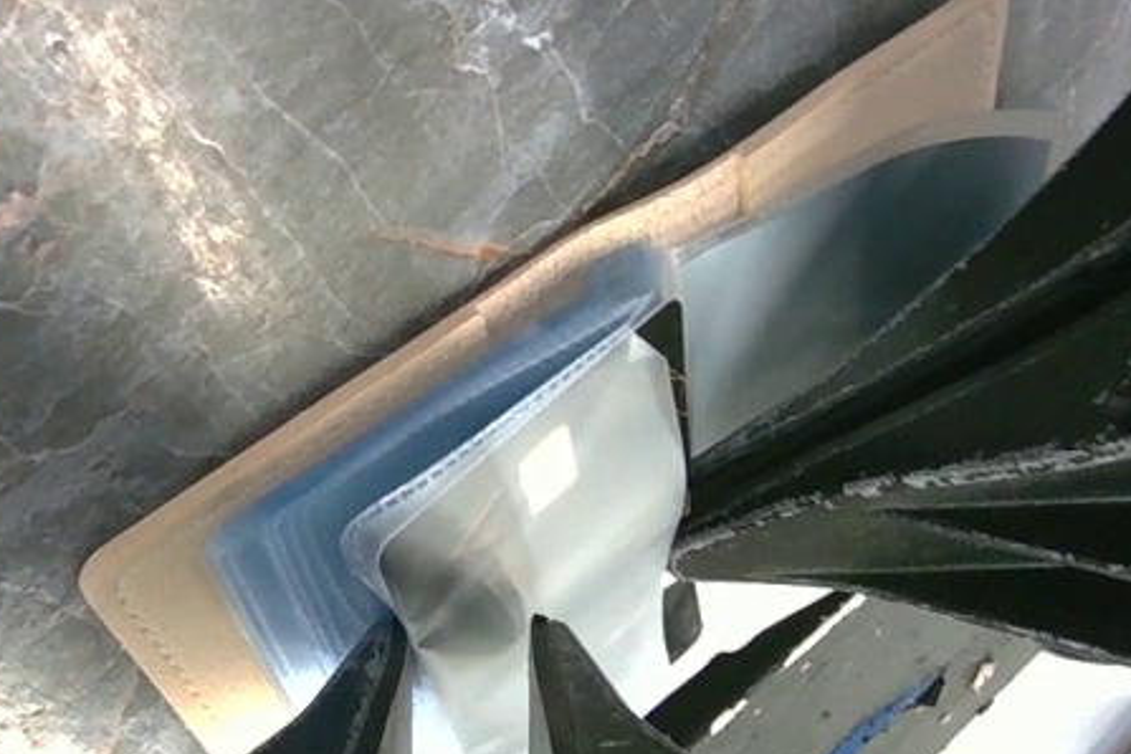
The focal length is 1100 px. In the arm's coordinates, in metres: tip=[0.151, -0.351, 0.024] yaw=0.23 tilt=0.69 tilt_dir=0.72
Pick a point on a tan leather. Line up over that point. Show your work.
Tan leather: pixel (919, 84)
Going straight down, the gripper lands at: (457, 631)
Gap right in the picture ≈ 0.097 m
Gap up in the picture ≈ 0.058 m
Picture right, in the arm's axes = (cos(yaw), sin(yaw)) = (cos(0.23), sin(0.23)) = (0.974, 0.228)
Picture up, in the arm's axes = (-sin(yaw), cos(yaw)) = (-0.228, 0.974)
Move = gap right × picture right + gap up × picture up = 0.097 × (0.974, 0.228) + 0.058 × (-0.228, 0.974) = (0.081, 0.079) m
Goal = tip + move = (0.151, -0.351) + (0.081, 0.079) = (0.232, -0.272) m
Length of the move = √(0.081² + 0.079²) = 0.113 m
Lined up to begin with (within 0.02 m)? 0.113 ≥ 0.02, so no
